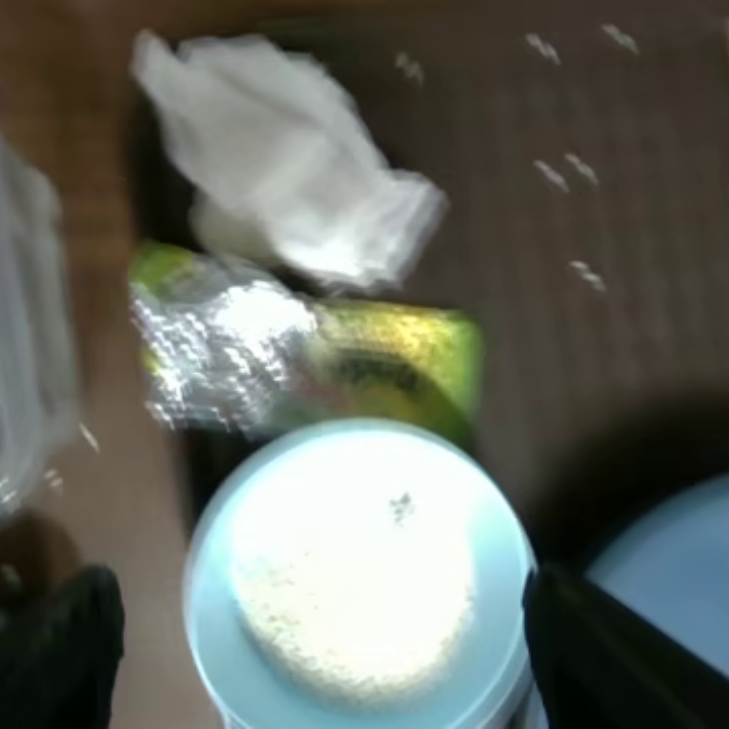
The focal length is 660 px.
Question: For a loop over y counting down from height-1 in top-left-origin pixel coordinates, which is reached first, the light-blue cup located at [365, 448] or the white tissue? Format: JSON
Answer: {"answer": "the light-blue cup"}

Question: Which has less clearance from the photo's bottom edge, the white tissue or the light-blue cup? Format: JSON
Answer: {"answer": "the light-blue cup"}

